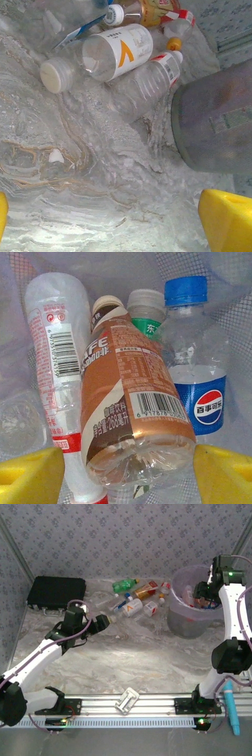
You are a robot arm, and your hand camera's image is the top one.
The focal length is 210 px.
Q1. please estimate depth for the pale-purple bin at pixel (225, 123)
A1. 36.5 cm.

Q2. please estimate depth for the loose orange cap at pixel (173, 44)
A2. 43.8 cm.

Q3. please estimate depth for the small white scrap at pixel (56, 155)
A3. 26.9 cm.

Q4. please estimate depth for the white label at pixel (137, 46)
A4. 30.0 cm.

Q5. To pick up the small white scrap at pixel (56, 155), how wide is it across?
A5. 1.8 cm.

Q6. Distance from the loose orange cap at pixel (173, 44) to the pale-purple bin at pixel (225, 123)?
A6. 19.1 cm.

